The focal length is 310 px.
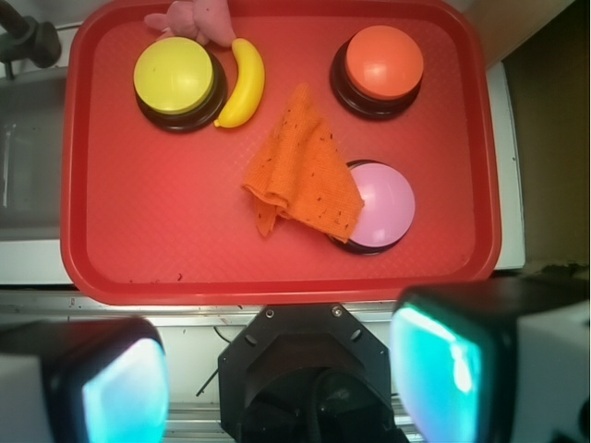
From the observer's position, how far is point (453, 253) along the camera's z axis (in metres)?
0.285

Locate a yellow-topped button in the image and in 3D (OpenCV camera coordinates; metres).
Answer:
[176, 79], at (-0.093, -0.131, 0.267)

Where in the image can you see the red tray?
(129, 240)

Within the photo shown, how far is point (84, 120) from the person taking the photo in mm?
289

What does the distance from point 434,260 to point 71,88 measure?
38.9cm

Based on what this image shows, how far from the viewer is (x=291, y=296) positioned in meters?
0.267

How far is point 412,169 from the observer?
289mm

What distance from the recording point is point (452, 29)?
290mm

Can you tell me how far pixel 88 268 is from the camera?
0.279m

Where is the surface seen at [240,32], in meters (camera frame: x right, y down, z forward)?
(-0.041, -0.197, 0.301)

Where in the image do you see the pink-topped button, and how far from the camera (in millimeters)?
[384,204], 258 millimeters

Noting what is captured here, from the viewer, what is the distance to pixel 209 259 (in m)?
0.285

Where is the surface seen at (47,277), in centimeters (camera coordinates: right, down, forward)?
(-23.7, 5.2, 29.4)

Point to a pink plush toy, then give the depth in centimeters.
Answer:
(199, 19), 27.9 centimeters

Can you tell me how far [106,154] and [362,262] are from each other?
0.268 meters

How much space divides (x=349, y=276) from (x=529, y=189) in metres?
0.202

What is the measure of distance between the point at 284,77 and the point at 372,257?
0.638 feet

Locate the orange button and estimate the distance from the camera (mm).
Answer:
[384,64], 254 mm

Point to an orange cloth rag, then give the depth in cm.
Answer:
(306, 176), 25.9 cm

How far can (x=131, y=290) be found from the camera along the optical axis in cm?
27.6
